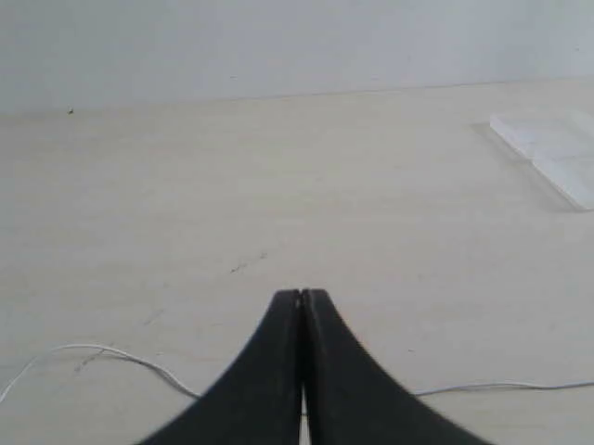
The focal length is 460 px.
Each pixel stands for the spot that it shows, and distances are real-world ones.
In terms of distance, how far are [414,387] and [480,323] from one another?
7.5cm

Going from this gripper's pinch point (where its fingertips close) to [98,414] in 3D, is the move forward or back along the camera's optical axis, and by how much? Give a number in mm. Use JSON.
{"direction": "forward", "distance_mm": 160}

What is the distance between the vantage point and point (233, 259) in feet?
1.274

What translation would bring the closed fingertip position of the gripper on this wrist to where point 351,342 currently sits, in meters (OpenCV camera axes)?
(0.009, -0.005, -0.031)

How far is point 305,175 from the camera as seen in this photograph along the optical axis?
0.492m

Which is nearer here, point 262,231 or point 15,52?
point 262,231

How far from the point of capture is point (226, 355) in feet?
1.020

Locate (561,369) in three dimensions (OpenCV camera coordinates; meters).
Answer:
(0.171, 0.108, 0.296)

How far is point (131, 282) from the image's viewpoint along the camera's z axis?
36.9 centimetres

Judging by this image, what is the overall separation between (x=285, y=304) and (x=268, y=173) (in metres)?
0.396

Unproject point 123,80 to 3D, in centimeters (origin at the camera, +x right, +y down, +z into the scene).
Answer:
(-23.5, -16.6, 63.0)

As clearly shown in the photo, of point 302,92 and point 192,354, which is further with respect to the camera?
point 302,92

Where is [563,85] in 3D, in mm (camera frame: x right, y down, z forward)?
(387, -167, 665)

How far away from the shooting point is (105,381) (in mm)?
298

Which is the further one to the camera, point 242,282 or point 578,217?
point 578,217

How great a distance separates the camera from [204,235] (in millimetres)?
414

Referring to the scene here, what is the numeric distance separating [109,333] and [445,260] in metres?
0.266

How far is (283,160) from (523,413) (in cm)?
33.4

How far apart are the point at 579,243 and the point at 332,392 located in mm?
401

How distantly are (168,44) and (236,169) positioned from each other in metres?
0.223

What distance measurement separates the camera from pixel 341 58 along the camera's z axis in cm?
63.9

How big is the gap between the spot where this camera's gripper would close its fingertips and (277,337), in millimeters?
31

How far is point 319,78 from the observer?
654 mm

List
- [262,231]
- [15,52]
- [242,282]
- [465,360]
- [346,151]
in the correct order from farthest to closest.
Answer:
1. [15,52]
2. [346,151]
3. [262,231]
4. [242,282]
5. [465,360]

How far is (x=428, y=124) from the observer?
1.904 ft

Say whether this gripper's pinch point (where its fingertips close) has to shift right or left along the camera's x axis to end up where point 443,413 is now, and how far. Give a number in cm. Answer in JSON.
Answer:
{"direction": "right", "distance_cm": 8.6}

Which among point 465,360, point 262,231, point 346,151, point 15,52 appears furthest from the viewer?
point 15,52
